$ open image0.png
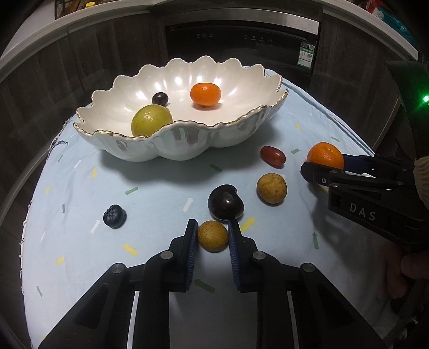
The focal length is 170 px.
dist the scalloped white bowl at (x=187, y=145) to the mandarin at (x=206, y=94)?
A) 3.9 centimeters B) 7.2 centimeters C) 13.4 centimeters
C) 13.4 centimeters
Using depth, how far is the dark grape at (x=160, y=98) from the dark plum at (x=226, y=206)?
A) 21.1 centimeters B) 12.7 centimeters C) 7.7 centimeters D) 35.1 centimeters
A) 21.1 centimeters
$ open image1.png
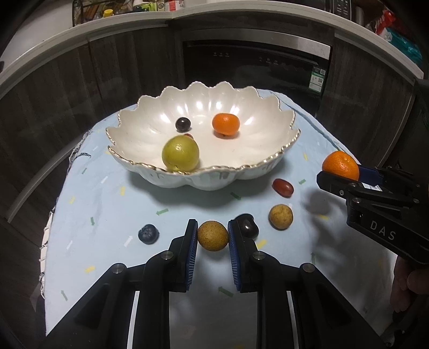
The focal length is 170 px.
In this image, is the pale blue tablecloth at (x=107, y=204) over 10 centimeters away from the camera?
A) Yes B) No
A) Yes
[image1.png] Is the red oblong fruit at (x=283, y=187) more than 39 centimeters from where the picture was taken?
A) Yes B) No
B) No
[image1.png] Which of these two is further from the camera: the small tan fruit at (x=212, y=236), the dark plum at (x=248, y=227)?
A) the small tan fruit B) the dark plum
B) the dark plum
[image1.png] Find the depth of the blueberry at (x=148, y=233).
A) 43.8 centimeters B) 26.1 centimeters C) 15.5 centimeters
C) 15.5 centimeters
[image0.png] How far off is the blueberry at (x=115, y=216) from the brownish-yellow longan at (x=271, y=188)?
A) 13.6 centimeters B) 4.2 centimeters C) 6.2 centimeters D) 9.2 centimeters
A) 13.6 centimeters
